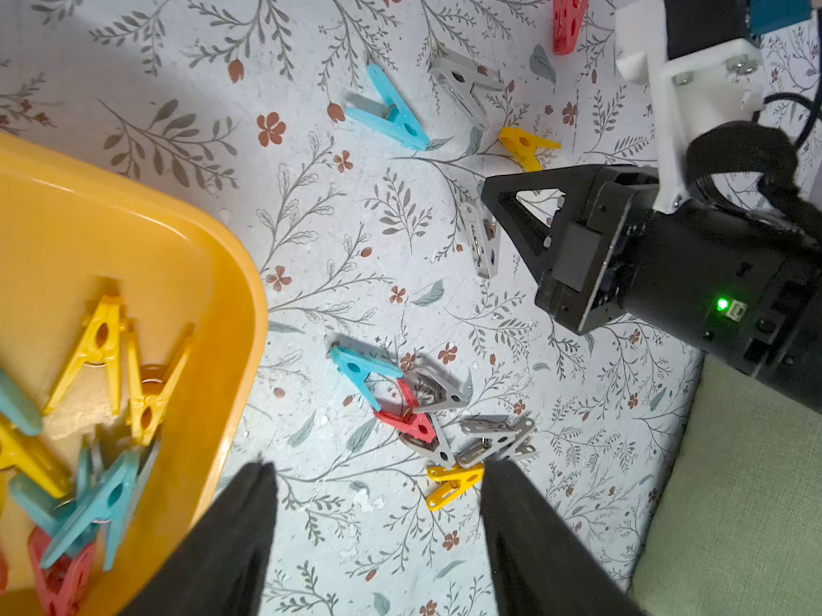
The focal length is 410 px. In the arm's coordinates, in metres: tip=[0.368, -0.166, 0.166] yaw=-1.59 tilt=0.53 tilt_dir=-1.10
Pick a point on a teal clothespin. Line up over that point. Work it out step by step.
Teal clothespin: at (106, 507)
Going straight down, the gripper lands at: (258, 285)
Error right in the picture ≈ -0.081 m
Error up in the picture ≈ -0.085 m
Picture right, in the arm's axes = (cos(yaw), sin(yaw)) = (cos(-1.59), sin(-1.59)) = (-0.019, -1.000)
Picture up, in the arm's axes = (-sin(yaw), cos(yaw)) = (1.000, -0.019)
Move = error right × picture right + error up × picture up = -0.081 × (-0.019, -1.000) + (-0.085) × (1.000, -0.019) = (-0.083, 0.083) m
New position = tip + move = (0.368, -0.166) + (-0.083, 0.083) = (0.285, -0.083) m
Length of the move = √((-0.083)² + 0.083²) = 0.117 m
Lined up already (within 0.02 m)? 0.117 ≥ 0.02, so no
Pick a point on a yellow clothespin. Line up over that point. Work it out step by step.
Yellow clothespin: at (517, 141)
Going straight down, the gripper lands at: (258, 285)
Error right in the picture ≈ 0.187 m
Error up in the picture ≈ 0.077 m
Picture right, in the arm's axes = (cos(yaw), sin(yaw)) = (cos(-1.59), sin(-1.59)) = (-0.019, -1.000)
Picture up, in the arm's axes = (-sin(yaw), cos(yaw)) = (1.000, -0.019)
Move = error right × picture right + error up × picture up = 0.187 × (-0.019, -1.000) + 0.077 × (1.000, -0.019) = (0.073, -0.188) m
New position = tip + move = (0.368, -0.166) + (0.073, -0.188) = (0.441, -0.354) m
Length of the move = √(0.073² + (-0.188)²) = 0.202 m
Lined up already (within 0.02 m)? 0.202 ≥ 0.02, so no
